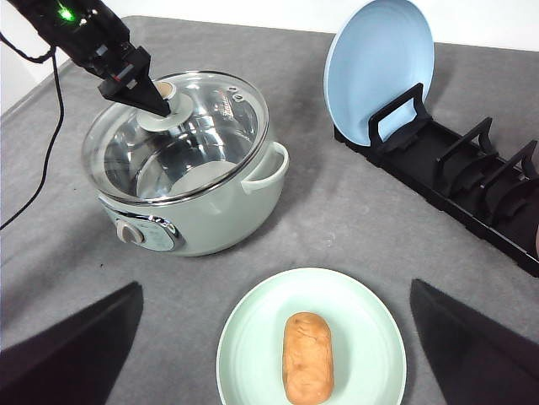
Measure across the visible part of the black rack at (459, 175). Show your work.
Real size ≈ 13.0 cm
Opposite edges: (434, 205), (491, 122)
Size in pixels = √((491 - 434)² + (205 - 122)²) = 101 px
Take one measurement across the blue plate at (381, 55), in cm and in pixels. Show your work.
Real size ≈ 19.3 cm
Opposite edges: (327, 108), (428, 24)
Size in pixels = √((428 - 327)² + (108 - 24)²) = 131 px
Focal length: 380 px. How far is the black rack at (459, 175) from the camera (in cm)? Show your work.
Distance from the camera = focal length × real size / size in pixels = 380 × 13.0 / 101 = 48.9 cm
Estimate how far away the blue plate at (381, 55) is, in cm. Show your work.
Distance from the camera = focal length × real size / size in pixels = 380 × 19.3 / 131 = 56.0 cm
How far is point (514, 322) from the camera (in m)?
0.41
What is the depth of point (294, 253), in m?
0.51
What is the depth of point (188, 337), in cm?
46.2
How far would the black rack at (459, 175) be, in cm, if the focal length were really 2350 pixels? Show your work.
Distance from the camera = focal length × real size / size in pixels = 2350 × 13.0 / 101 = 302.5 cm
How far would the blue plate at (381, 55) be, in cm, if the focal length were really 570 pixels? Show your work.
Distance from the camera = focal length × real size / size in pixels = 570 × 19.3 / 131 = 84.0 cm
